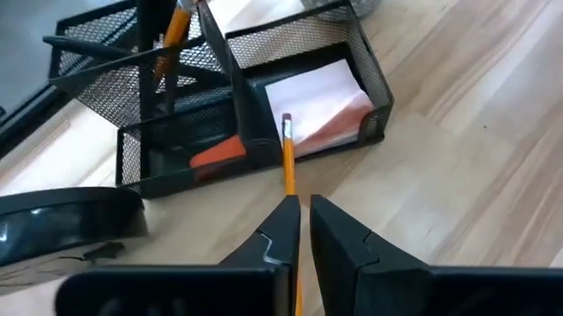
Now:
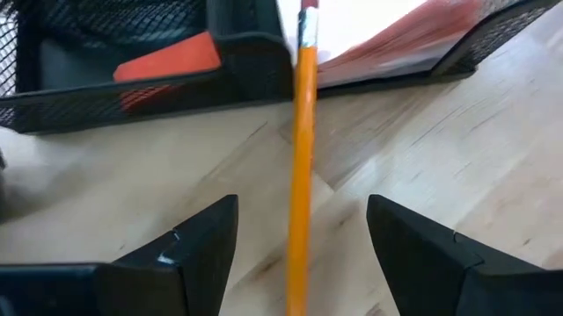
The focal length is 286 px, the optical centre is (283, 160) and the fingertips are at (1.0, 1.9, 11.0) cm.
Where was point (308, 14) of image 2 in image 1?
[286, 123]
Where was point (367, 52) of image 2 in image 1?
[320, 135]
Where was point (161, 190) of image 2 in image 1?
[217, 224]
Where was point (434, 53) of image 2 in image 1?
[352, 132]
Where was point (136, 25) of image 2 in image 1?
[198, 134]
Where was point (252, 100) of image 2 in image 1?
[263, 167]
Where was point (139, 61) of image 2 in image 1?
[202, 154]
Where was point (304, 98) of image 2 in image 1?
[288, 164]
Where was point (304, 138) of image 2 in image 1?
[291, 182]
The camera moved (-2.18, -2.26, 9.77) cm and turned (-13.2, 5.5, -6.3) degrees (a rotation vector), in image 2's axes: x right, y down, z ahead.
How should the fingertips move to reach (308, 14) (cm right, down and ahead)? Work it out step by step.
In image 1: (286, 123)
Lens distortion: small
Corrected for the turn = (286, 123) rotated by (13.2, -5.5, 6.3) degrees = (266, 52)
Shift in x = 266 - 308 = -42 px
Pixels from centre = 266 - 283 = -17 px
Depth = (focal length * move right - pixels from centre * move ahead) / shift = (286 * (-2.18) - (-17) * 9.77) / (-42) = (-623.48 - (-166.09)) / (-42) = -457.39 / (-42) = 10.9 cm
Right of the camera = (x - centre x) * depth / focal length = (308 - 283) * 10.9 / 286 = 1.0 cm
Down from the camera = (y - centre y) * depth / focal length = (14 - 160) * 10.9 / 286 = -5.6 cm
From the fingertips = (right, down, depth) - fingertips = (1.0, -5.6, 10.9) - (1.0, 1.9, 11.0) = (0.0, -7.5, -0.1) cm
Is that point where the fingertips would close? no
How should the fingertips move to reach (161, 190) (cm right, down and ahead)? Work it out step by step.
In image 1: (217, 224)
Lens distortion: small
Corrected for the turn = (217, 224) rotated by (13.2, -5.5, 6.3) degrees = (186, 149)
Shift in y = 149 - 190 = -41 px
Pixels from centre = 149 - 160 = -11 px
Depth = (focal length * move down - pixels from centre * move ahead) / shift = (286 * (-2.26) - (-11) * 9.77) / (-41) = (-646.36 - (-107.47)) / (-41) = -538.89 / (-41) = 13.1 cm
Right of the camera = (x - centre x) * depth / focal length = (161 - 283) * 13.1 / 286 = -5.6 cm
Down from the camera = (y - centre y) * depth / focal length = (190 - 160) * 13.1 / 286 = 1.4 cm
From the fingertips = (right, down, depth) - fingertips = (-5.6, 1.4, 13.1) - (1.0, 1.9, 11.0) = (-6.6, -0.5, 2.1) cm
Is that point where the fingertips would close? no
